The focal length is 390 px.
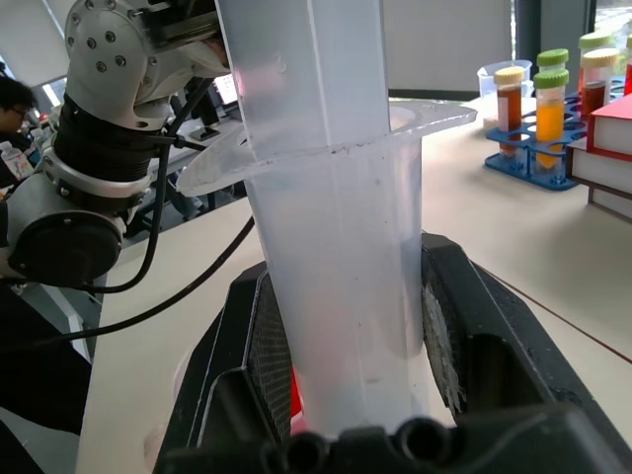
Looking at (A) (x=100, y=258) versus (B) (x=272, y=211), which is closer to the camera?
(B) (x=272, y=211)

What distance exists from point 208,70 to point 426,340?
199 millimetres

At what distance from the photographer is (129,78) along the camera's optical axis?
8.06 inches

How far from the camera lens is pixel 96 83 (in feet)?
0.67

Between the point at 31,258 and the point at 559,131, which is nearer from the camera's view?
the point at 31,258

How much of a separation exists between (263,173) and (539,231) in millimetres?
410

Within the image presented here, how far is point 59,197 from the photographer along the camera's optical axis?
0.800ft

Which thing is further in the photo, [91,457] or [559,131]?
[559,131]

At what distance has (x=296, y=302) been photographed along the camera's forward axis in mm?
80

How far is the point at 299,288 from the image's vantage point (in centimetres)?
7.8

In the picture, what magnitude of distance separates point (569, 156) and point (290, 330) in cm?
44.5

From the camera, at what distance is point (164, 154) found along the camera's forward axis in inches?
10.14

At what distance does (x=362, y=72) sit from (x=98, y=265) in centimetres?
25.8

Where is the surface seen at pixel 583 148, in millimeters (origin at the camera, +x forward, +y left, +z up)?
(392, -275, 90)

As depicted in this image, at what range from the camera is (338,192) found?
0.221 feet

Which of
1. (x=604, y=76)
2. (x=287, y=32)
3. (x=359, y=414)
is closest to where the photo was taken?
(x=287, y=32)

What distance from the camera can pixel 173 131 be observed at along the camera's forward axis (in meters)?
0.26

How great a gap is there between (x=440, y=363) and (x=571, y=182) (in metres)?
0.48

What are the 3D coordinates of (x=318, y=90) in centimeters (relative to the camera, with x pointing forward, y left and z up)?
(6.5, -0.1, 2.4)

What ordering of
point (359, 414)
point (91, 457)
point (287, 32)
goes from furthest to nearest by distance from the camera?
point (91, 457)
point (359, 414)
point (287, 32)

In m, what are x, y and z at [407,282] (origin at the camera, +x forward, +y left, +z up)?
(0.080, -0.020, -0.009)

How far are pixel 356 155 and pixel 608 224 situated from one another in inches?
17.03

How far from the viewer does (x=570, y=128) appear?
0.48m
